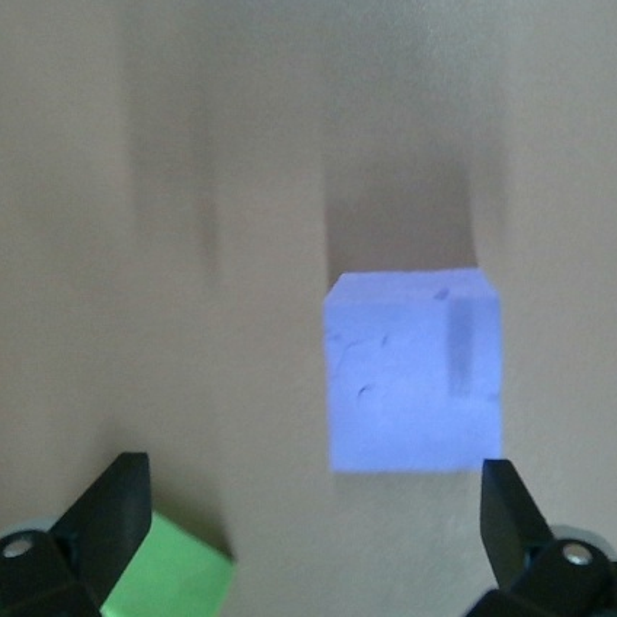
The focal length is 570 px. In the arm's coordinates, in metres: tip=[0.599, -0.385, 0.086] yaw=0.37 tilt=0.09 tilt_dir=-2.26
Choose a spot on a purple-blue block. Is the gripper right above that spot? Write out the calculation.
Purple-blue block: at (414, 339)
Where the gripper would land: (330, 440)
Offset right in the picture ≈ 0.029 m
Offset up in the picture ≈ 0.036 m
Picture right, in the arm's axes = (cos(yaw), sin(yaw)) = (cos(0.37), sin(0.37)) = (0.932, 0.362)
Picture up, in the arm's axes = (-sin(yaw), cos(yaw)) = (-0.362, 0.932)
Move = offset right × picture right + offset up × picture up = 0.029 × (0.932, 0.362) + 0.036 × (-0.362, 0.932) = (0.014, 0.044) m
Goal = tip + move = (0.599, -0.385) + (0.014, 0.044) = (0.613, -0.341) m
Length of the move = √(0.014² + 0.044²) = 0.046 m
Lined up (within 0.02 m)? 0.046 ≥ 0.02, so no
